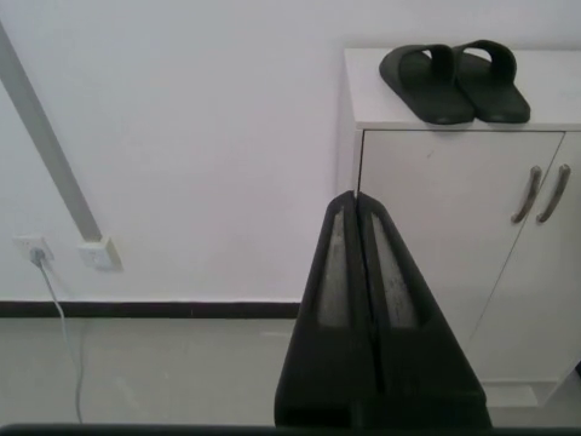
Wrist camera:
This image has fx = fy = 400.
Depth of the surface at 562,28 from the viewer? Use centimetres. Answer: about 65.6 cm
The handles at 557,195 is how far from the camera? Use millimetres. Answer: about 506 mm
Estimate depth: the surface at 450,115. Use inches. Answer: about 17.5 in
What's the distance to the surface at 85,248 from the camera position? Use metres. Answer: about 0.957 m
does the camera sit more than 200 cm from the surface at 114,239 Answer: no
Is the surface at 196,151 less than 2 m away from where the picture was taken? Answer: yes
